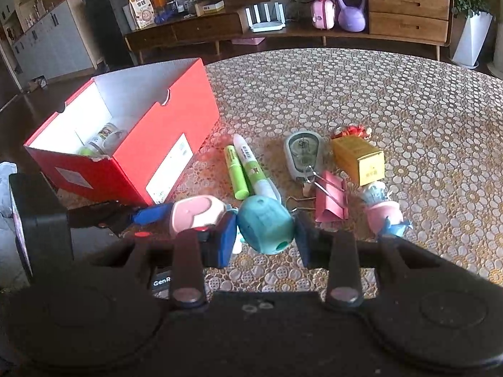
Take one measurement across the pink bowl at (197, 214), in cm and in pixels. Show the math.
Real size: about 6.4 cm
Edges: (169, 220), (226, 204)
Size in pixels = sqrt((226 - 169)^2 + (220 - 204)^2) = 59 px
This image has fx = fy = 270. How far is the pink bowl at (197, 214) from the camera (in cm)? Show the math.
Distance = focal length * real size / size in pixels = 270 * 6.4 / 59 = 29.3 cm
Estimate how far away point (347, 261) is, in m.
0.072
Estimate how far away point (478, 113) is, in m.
0.336
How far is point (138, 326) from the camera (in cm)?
4.4
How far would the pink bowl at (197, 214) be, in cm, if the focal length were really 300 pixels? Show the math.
Distance = focal length * real size / size in pixels = 300 * 6.4 / 59 = 32.5 cm
